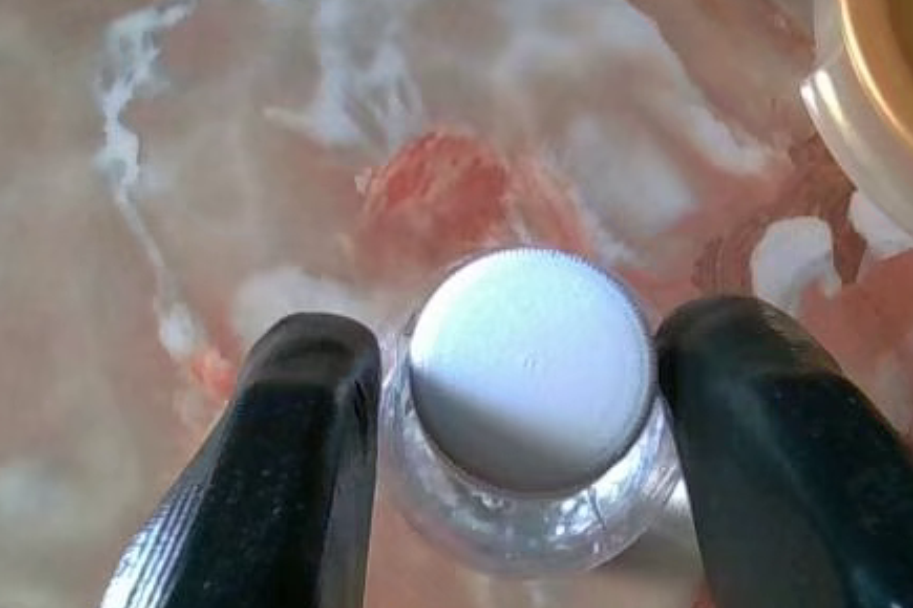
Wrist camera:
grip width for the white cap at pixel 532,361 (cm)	2.7
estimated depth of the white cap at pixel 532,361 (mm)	96
